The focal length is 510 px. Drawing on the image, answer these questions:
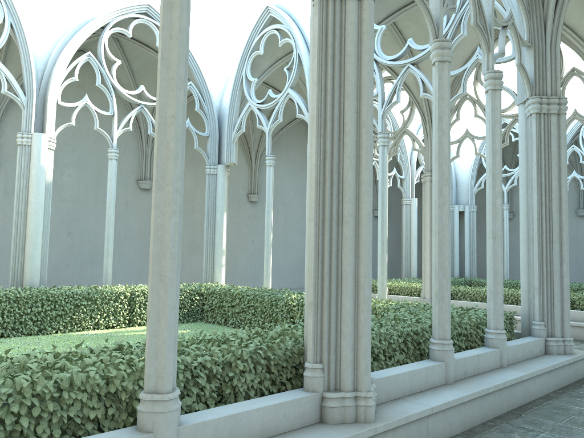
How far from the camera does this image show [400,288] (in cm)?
1507

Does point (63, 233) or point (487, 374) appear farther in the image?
point (63, 233)

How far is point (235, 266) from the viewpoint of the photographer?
19219mm

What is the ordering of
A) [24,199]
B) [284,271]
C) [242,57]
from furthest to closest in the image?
[284,271], [242,57], [24,199]

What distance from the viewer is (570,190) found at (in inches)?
915

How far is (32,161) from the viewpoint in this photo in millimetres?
10315

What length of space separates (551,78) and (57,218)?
13140 mm

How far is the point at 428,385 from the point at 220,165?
31.5ft

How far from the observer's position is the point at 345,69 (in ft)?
13.8

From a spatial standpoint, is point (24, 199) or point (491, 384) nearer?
point (491, 384)

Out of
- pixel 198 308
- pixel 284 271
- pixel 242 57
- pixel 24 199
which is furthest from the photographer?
pixel 284 271

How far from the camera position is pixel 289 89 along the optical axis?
11691mm

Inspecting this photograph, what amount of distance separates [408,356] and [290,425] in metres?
2.25

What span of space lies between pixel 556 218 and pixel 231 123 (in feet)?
27.5

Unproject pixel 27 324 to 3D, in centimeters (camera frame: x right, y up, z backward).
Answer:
(-497, -197, -949)

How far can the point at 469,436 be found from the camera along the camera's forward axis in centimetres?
473

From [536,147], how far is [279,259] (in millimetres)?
14283

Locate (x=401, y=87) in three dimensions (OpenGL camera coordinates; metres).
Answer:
(2.05, 2.47, -9.49)

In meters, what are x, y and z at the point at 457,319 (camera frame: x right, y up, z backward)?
(2.09, -1.27, -6.40)

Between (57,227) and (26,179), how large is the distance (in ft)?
15.8

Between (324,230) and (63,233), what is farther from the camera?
(63,233)

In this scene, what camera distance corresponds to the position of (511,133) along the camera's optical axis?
21166 mm

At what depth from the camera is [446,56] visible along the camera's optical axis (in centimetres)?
554
